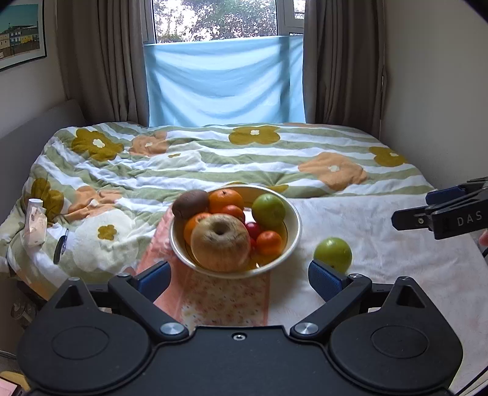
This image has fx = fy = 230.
(1) A card covers exactly one half of the image, right or left. Which half must it be if the green apple at x=334, y=252 is hidden?
Solution: right
(2) To put a marker next to the wrinkled brown apple at x=221, y=239 on the side nearest the green apple at x=334, y=252, should it go on the right or left of the wrinkled brown apple at x=221, y=239 in the photo?
Solution: right
